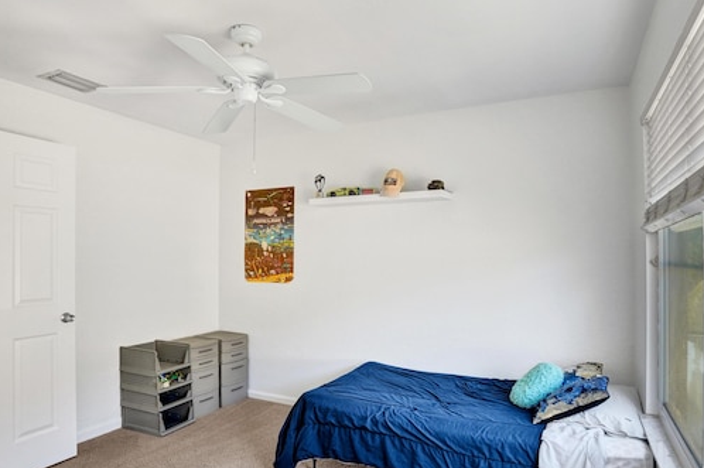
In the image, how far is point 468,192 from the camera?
3481mm

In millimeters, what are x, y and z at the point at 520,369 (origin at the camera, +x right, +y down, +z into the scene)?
(1234, 991, 3198)

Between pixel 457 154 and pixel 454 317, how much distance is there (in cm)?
127

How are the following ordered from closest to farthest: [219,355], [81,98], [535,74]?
[535,74] → [81,98] → [219,355]

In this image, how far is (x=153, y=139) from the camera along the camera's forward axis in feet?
13.2

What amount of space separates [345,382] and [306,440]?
52 cm

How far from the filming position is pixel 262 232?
14.4ft

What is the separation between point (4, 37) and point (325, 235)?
2430mm

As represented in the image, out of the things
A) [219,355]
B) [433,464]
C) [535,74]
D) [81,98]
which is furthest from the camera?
[219,355]

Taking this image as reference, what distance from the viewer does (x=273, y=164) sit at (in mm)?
4357

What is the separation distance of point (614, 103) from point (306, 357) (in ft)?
10.3

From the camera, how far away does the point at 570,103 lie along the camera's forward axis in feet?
10.3

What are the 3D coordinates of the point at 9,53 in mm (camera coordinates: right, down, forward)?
(-1881, -991, 2680)

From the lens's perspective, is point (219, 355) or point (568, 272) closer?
point (568, 272)

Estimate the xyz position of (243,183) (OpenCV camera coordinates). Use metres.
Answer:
(-1.04, -0.49, 4.52)

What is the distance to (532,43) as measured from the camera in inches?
96.4

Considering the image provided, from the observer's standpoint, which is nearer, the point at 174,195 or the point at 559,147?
the point at 559,147

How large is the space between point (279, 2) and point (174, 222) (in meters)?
2.62

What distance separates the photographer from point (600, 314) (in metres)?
2.99

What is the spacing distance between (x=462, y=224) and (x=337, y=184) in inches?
46.7

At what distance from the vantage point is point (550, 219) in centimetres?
318

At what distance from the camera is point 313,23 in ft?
7.55

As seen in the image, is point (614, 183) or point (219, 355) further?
point (219, 355)
